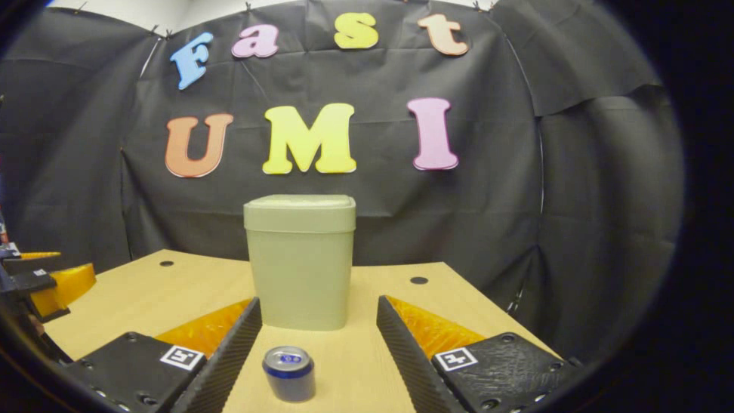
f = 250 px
Estimate the distance from the camera to the spot at 263,133.
[a] 65.6 in [b] 32.6 in [c] 16.2 in
b
quick check: the spot at 345,276 or the spot at 487,189 closer to cam?
[a] the spot at 487,189 [b] the spot at 345,276
b
Pick the farther one: the spot at 298,219 or the spot at 205,130.
[a] the spot at 205,130 [b] the spot at 298,219
a
How far off is the spot at 487,189 from the spot at 300,370?
[a] 18.3 in [b] 33.9 in
b
Pick the farther one: the spot at 300,370 or the spot at 201,197.
[a] the spot at 300,370 [b] the spot at 201,197
b
Find the real distance, not the image one, between the spot at 205,130 and the spot at 263,133.
[a] 10.4 in [b] 32.4 in [c] 57.3 in [d] 18.3 in
a
